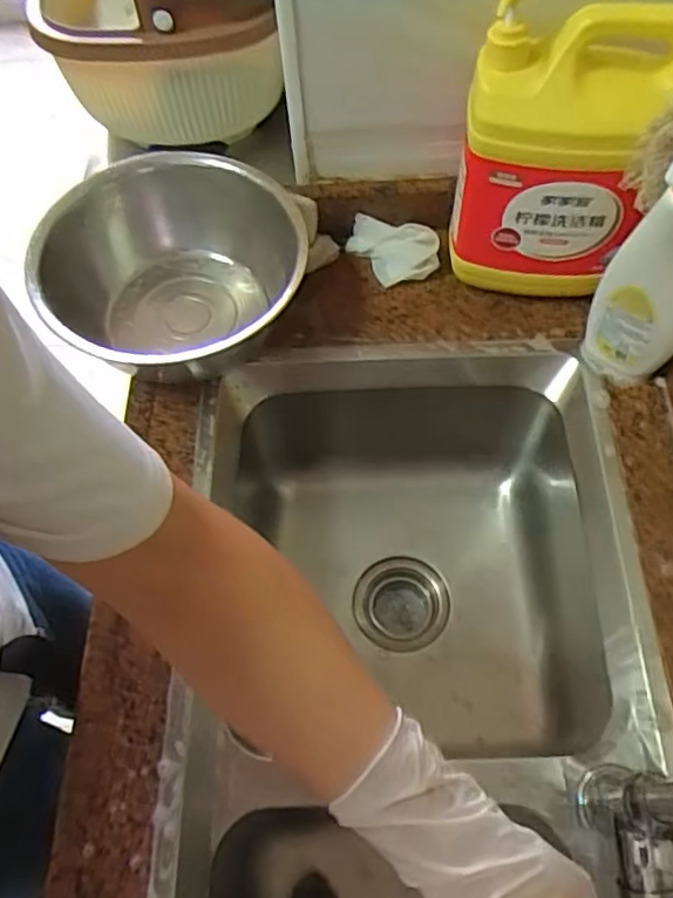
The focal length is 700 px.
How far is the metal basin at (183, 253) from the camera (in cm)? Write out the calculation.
Edges: (24, 267), (306, 267)
True size ≈ 28.8 cm
Apparent size = 306 − 24 = 282 px
Distance from the camera = focal length × true size / apparent size = 700 × 28.8 / 282 = 71.5 cm
